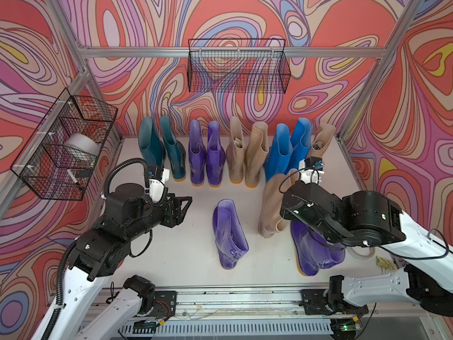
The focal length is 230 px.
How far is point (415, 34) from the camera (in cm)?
80.4
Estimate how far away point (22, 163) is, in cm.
63.7
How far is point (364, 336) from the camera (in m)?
0.688
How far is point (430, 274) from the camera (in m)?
0.399
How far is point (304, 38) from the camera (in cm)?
90.2
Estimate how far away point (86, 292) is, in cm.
40.1
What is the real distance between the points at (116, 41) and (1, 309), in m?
0.896
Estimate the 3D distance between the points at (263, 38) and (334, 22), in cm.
25.1
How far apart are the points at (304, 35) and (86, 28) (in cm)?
81.2
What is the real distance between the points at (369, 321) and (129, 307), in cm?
70.2
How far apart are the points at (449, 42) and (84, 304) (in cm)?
110.8
